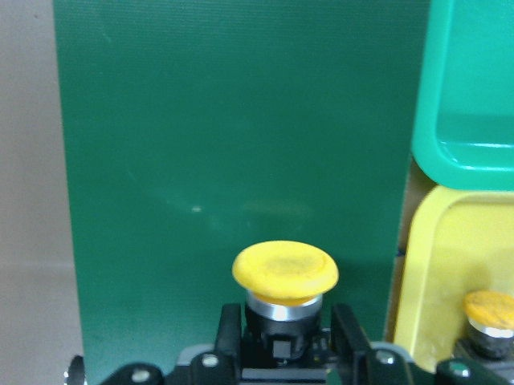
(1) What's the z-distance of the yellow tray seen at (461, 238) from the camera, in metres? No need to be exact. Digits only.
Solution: 0.25
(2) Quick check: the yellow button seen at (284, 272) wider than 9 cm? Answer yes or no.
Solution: No.
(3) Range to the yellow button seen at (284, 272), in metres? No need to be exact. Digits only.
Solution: 0.14
